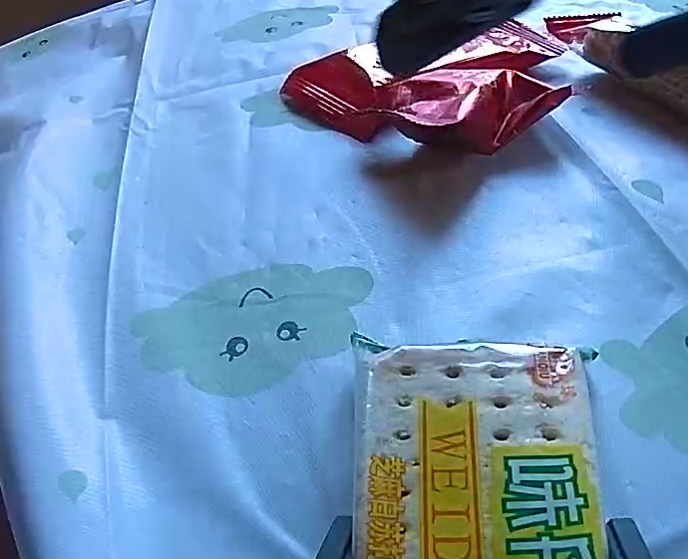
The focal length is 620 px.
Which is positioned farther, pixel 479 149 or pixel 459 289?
pixel 479 149

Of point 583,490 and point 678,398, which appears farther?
point 678,398

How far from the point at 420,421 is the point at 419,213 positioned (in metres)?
0.09

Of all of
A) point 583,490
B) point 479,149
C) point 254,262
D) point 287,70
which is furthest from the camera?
point 287,70

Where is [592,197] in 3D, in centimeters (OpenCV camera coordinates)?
(8.1, -2.9, 19.1)

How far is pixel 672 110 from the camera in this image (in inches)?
8.81

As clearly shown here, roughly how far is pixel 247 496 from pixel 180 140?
161 mm

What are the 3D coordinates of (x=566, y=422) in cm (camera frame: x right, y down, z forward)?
(4.3, 2.8, 11.1)

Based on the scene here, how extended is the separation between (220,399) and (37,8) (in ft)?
4.55

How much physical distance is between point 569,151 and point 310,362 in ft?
0.41

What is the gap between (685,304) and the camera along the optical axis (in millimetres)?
153

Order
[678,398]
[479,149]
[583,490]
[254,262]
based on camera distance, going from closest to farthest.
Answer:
1. [583,490]
2. [678,398]
3. [254,262]
4. [479,149]

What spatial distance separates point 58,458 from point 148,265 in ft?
0.23

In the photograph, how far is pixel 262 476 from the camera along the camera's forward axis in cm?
13.4

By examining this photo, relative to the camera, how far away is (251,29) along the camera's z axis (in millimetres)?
320

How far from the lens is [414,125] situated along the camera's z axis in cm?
19.9

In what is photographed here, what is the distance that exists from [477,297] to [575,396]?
54 mm

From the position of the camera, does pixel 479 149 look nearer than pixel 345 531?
No

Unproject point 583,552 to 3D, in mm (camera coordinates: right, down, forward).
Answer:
(40, 46, 91)

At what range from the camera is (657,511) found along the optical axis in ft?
0.37

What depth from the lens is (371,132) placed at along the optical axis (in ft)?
0.76

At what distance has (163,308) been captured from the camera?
0.578ft

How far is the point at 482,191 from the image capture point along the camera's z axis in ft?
0.65
